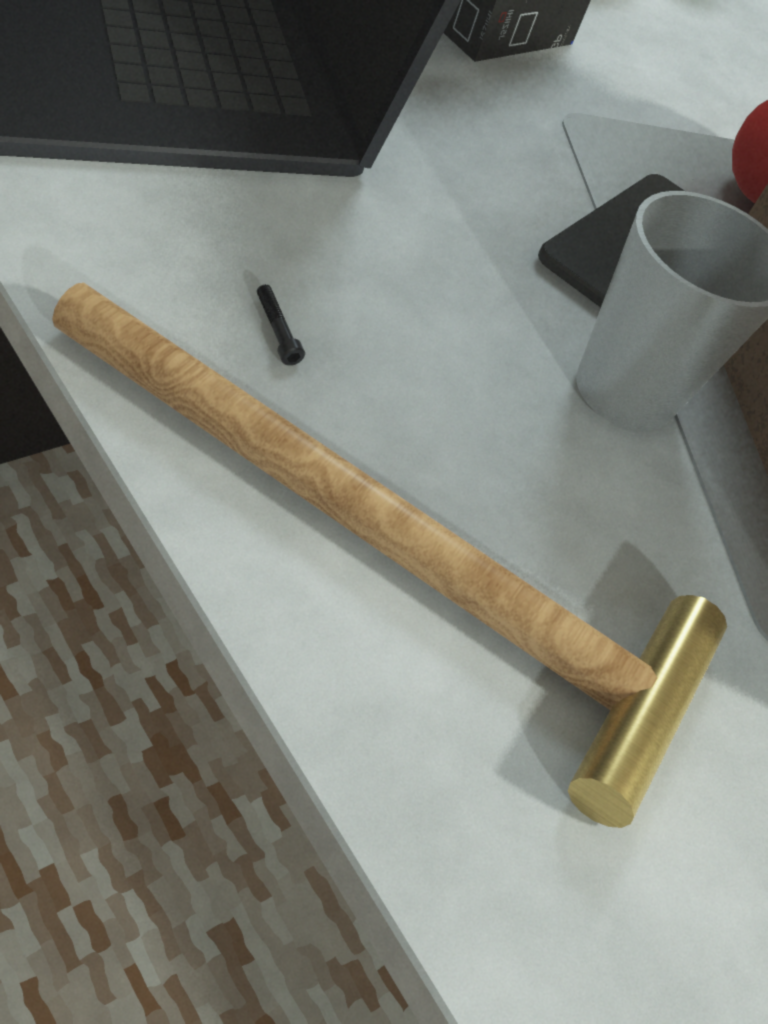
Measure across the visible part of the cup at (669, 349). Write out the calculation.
Physical span ~ 11.9 cm
Opposite edges: (639, 430), (725, 203)
Apparent span = sqrt((725 - 639)**2 + (430 - 203)**2) = 243 px
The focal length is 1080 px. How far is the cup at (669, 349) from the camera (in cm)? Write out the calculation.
Depth = focal length * physical span / apparent span = 1080 * 11.9 / 243 = 52.9 cm
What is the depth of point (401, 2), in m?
0.59
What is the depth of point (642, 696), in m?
0.43
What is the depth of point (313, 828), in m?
0.41
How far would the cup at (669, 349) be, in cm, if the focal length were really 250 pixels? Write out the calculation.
Depth = focal length * physical span / apparent span = 250 * 11.9 / 243 = 12.2 cm
